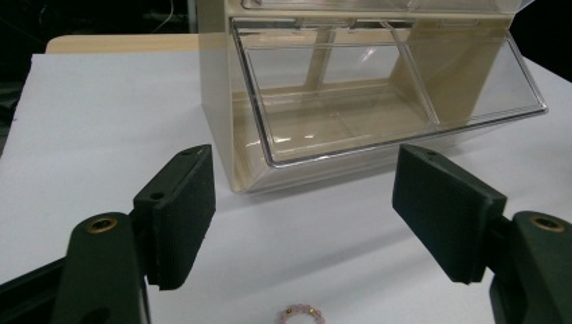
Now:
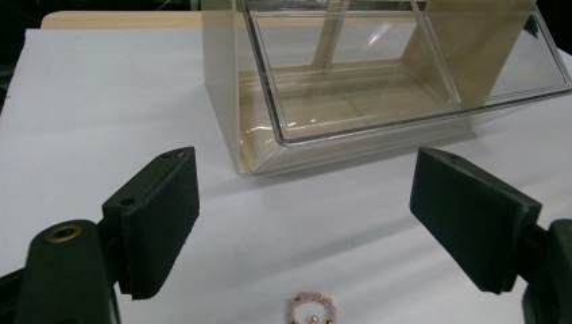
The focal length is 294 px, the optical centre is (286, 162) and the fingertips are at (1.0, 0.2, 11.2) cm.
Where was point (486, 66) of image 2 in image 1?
[467, 87]
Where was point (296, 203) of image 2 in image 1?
[288, 219]
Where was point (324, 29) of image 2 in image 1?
[315, 51]
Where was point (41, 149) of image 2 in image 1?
[45, 169]
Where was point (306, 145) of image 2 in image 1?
[295, 166]
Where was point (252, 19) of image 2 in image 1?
[242, 43]
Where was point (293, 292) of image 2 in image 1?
[285, 305]
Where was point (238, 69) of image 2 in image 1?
[231, 91]
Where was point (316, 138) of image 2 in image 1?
[304, 159]
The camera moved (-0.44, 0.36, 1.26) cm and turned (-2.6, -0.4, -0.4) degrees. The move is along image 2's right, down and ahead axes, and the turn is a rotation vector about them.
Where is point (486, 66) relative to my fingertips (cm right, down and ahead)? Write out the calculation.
Same point in image 1: (467, 87)
Lens distortion: small
With the camera's turn undone = (467, 87) rotated by (2.6, 0.4, 0.4) degrees = (473, 74)
Shift in x = 473 - 486 = -13 px
Pixels from centre = 473 - 286 = 187 px
Depth = (focal length * move right - pixels from centre * move ahead) / shift = (294 * (-0.44) - 187 * 1.26) / (-13) = (-129.36 - 235.62) / (-13) = -364.98 / (-13) = 28.1 cm
Right of the camera: about 19.4 cm
Down from the camera: about -9.2 cm
From the fingertips = (right, down, depth) - fingertips = (19.4, -9.2, 28.1) - (1.0, 0.2, 11.2) = (18.4, -9.4, 16.9) cm
Between the fingers? no
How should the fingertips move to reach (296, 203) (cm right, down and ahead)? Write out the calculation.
Same point in image 1: (288, 219)
Lens distortion: small
With the camera's turn undone = (288, 219) rotated by (2.6, 0.4, 0.4) degrees = (290, 205)
Shift in x = 290 - 296 = -6 px, too small to triangulate
Estimated depth: about 22.3 cm
Right of the camera = (x - centre x) * depth / focal length = (296 - 286) * 22.3 / 294 = 0.8 cm
Down from the camera = (y - centre y) * depth / focal length = (203 - 162) * 22.3 / 294 = 3.1 cm
From the fingertips = (right, down, depth) - fingertips = (0.8, 3.1, 22.3) - (1.0, 0.2, 11.2) = (-0.2, 2.9, 11.1) cm
Between the fingers? no
